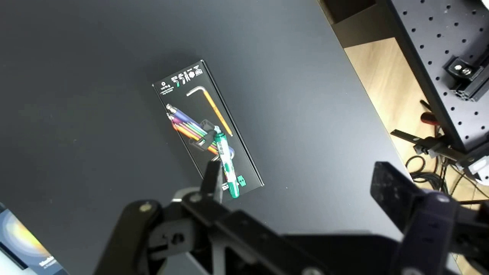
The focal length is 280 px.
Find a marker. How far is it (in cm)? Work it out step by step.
Location: (219, 138)
Endpoints: (216, 126), (237, 197)
Size in the image = √((237 - 216)² + (197 - 126)²) = 74 px
Physical size ≈ 13.1 cm
Distance = focal length · physical size / size in the image = 280 · 13.1 / 74 = 49.6 cm
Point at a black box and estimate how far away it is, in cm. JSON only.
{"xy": [187, 92], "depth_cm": 46.5}
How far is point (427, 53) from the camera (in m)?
0.453
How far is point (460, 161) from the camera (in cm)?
50.3
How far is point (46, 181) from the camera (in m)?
0.537
